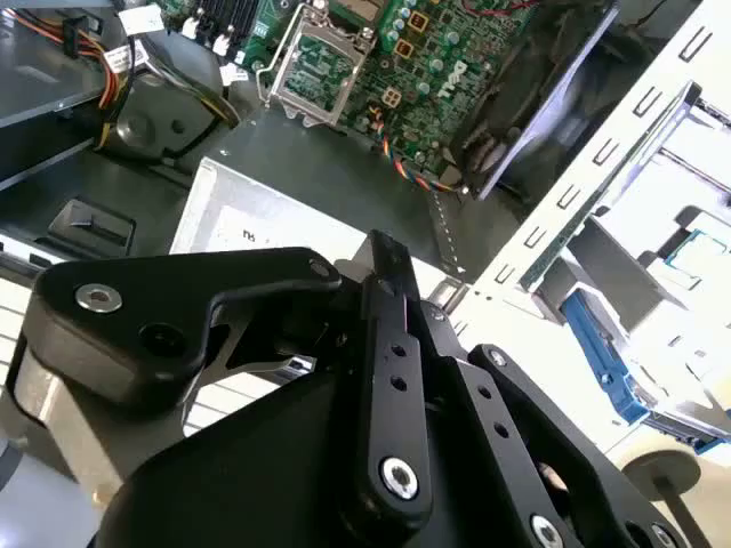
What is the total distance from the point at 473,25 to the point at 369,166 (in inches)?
4.53

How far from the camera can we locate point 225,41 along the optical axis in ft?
0.952

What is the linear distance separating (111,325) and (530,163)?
0.186m

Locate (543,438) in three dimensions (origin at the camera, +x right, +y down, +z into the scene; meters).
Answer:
(0.039, 0.037, 0.099)

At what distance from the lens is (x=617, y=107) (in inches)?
6.82

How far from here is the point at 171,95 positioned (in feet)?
1.086

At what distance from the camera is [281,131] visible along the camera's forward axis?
0.910ft

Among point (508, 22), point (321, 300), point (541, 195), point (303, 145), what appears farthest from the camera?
point (508, 22)

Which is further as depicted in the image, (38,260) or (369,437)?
(38,260)

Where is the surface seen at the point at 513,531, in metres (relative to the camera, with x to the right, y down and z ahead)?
(0.021, 0.036, 0.062)

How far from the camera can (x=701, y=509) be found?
2.016 meters

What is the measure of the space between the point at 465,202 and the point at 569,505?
0.250 m

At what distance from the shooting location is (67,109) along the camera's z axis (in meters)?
0.261

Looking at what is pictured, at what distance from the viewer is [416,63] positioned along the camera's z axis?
310 millimetres

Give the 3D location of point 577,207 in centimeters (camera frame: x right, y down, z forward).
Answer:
(9.2, -2.8, 19.4)

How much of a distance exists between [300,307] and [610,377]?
0.278 metres

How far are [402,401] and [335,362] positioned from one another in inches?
1.27

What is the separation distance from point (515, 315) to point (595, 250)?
118 millimetres

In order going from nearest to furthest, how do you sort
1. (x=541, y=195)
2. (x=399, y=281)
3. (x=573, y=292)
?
(x=399, y=281)
(x=541, y=195)
(x=573, y=292)

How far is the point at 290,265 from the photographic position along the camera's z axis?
0.105m

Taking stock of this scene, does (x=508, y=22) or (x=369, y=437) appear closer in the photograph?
(x=369, y=437)

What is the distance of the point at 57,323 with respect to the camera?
6.4cm

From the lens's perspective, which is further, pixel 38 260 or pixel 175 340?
pixel 38 260
